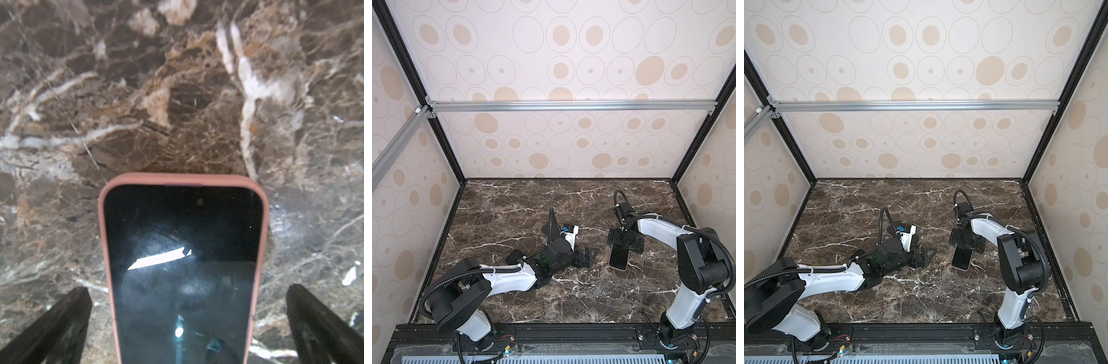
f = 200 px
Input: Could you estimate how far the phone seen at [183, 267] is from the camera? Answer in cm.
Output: Estimated at 9.9 cm.
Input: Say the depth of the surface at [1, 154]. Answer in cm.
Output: The surface at [1, 154] sits about 9.6 cm away.
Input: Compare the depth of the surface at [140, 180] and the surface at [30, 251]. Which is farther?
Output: The more distant is the surface at [30, 251].
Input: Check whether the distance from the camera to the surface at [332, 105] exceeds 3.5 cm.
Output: yep
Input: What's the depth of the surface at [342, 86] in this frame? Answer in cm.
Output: The surface at [342, 86] sits about 8.1 cm away.
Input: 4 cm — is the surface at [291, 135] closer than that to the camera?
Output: nope
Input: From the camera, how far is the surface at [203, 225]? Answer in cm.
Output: 9.1 cm or so.
